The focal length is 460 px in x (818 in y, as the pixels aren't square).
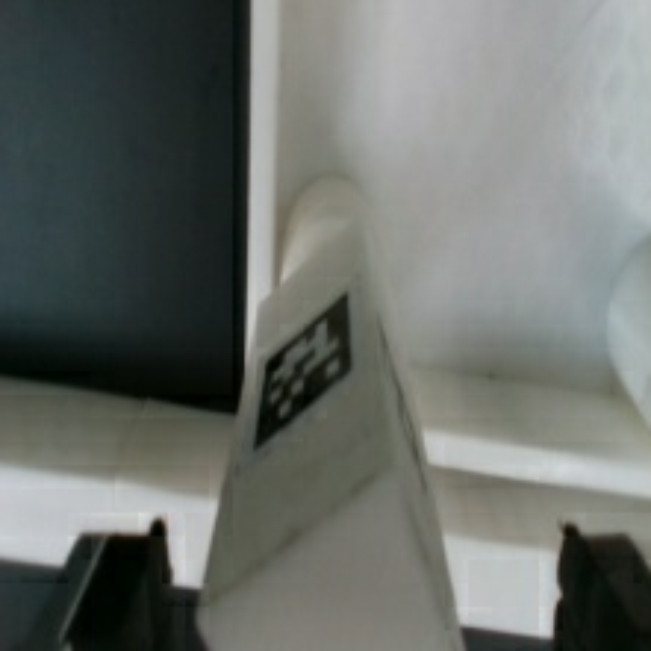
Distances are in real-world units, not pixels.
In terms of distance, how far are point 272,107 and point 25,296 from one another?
4.02 inches

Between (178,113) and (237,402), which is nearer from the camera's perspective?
(178,113)

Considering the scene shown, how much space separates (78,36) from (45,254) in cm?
4.4

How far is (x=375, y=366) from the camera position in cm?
7.3

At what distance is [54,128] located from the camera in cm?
14.9

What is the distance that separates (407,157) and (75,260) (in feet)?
0.372

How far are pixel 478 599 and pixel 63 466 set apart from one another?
139 mm

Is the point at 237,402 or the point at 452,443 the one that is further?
the point at 237,402

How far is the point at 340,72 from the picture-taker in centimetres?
14.4

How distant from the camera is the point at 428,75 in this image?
0.477 ft

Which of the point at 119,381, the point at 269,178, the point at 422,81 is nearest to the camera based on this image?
the point at 269,178

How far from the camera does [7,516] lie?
0.487ft

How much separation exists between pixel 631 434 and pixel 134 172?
6.91 inches

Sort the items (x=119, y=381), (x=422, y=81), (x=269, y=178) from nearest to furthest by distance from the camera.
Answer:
(x=269, y=178)
(x=422, y=81)
(x=119, y=381)

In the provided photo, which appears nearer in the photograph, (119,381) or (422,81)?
(422,81)

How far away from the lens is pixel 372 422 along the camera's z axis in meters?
0.065

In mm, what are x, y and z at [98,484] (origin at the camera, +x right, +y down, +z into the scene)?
(-71, 28, 148)

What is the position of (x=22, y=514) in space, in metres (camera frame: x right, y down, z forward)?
(-0.096, 0.033, 0.148)

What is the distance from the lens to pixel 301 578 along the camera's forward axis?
0.061 metres

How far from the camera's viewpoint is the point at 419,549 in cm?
6.0

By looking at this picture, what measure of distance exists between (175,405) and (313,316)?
0.094 m

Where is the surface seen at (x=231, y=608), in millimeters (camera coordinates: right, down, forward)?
(-13, 21, 62)

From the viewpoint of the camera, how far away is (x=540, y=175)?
0.154 meters
